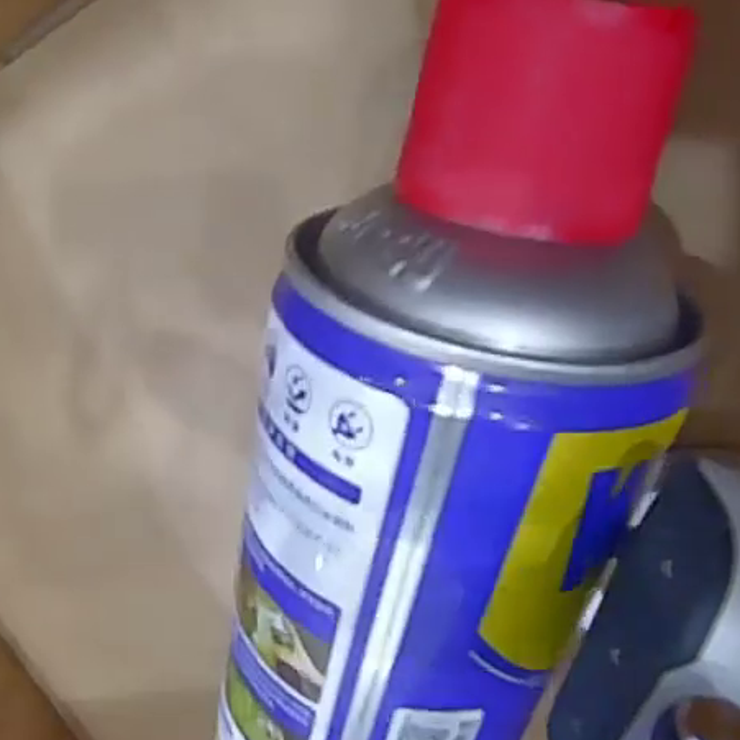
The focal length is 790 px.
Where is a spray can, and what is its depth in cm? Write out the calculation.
Location: (450, 563)
Opposite edges: (256, 447), (643, 496)
Size in pixels = √((643 - 256)² + (496 - 447)²) = 390 px
Actual size ≈ 5.5 cm
Distance = focal length × actual size / size in pixels = 790 × 5.5 / 390 = 11.1 cm
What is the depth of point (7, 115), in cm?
16.9
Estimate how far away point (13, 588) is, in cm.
25.5
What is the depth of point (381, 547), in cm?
11.0
